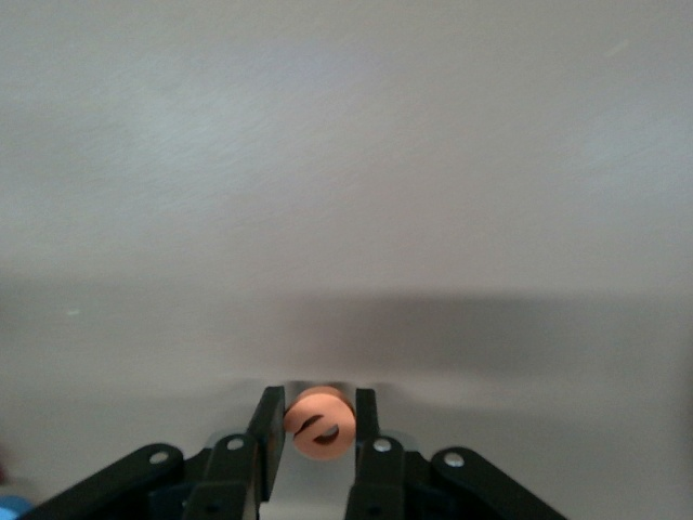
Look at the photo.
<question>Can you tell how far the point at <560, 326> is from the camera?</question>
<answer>The distance between the lens and the point at <560, 326> is 171 mm.</answer>
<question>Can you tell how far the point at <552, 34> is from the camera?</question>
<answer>The distance between the lens and the point at <552, 34> is 163 mm.</answer>
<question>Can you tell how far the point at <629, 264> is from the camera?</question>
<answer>The distance between the lens and the point at <629, 264> is 168 mm.</answer>
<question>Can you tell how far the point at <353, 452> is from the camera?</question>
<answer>The distance between the lens and the point at <353, 452> is 175 mm.</answer>
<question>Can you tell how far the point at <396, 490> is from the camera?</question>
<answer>The distance between the lens and the point at <396, 490> is 94 mm.</answer>
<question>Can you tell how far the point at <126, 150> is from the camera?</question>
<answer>The distance between the lens and the point at <126, 150> is 168 mm.</answer>
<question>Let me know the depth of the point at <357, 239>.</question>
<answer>Seen from the camera, the point at <357, 239> lies at a depth of 169 mm.</answer>
